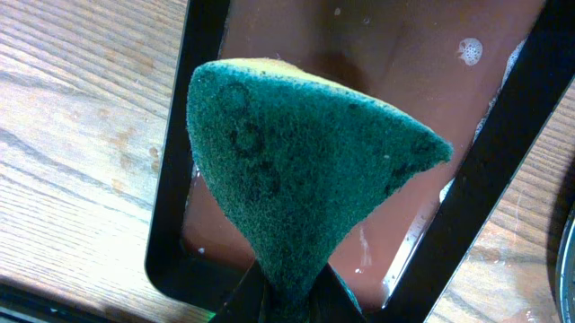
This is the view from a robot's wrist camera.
How far does the surface at column 84, row 247 sit from the surface at column 52, row 268? -> ~1.8 inches.
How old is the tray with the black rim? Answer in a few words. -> Can't tell from the photo.
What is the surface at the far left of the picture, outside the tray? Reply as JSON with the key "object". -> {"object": "wood-grain tabletop"}
camera to the surface at column 479, row 132 longer than camera to the surface at column 52, row 268? Return a boolean. -> False
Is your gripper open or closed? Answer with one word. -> Closed
